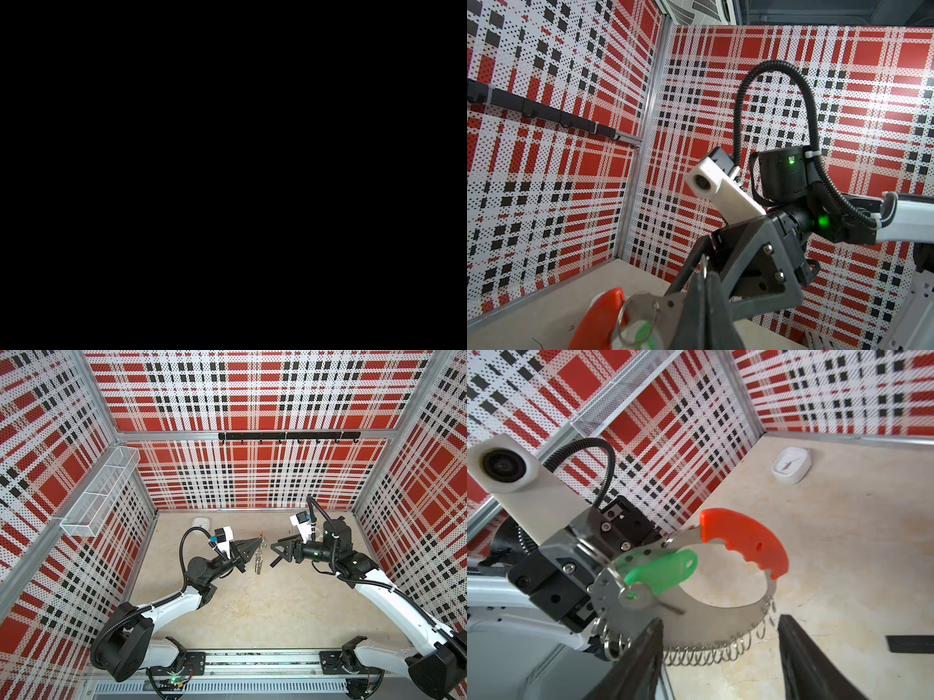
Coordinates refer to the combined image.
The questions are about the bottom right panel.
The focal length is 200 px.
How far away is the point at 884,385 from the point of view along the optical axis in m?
0.394

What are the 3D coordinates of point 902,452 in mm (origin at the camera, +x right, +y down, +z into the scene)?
(445, -150, 385)

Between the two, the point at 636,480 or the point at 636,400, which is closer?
the point at 636,400

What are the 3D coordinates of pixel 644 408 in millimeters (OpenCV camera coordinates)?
(-173, -344, 629)

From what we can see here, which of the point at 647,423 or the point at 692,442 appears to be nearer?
the point at 647,423

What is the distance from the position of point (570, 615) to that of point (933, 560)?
0.478 meters

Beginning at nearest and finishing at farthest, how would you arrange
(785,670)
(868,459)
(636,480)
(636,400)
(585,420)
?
(785,670) < (868,459) < (585,420) < (636,400) < (636,480)

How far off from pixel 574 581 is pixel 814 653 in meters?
0.160

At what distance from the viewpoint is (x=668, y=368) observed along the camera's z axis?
61.7 centimetres

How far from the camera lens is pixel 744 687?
0.348 m

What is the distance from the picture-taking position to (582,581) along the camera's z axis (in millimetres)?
153

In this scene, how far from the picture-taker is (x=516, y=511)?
16.0cm

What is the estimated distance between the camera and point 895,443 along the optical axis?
42.0 centimetres

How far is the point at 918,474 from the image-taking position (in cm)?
34.5

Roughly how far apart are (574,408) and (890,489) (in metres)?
0.789

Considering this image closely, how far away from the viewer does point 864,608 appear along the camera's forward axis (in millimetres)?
296

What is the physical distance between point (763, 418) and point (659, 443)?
0.429 meters

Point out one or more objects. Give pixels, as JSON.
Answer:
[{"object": "grey keyring", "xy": [709, 622]}, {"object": "keys", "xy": [663, 572]}]
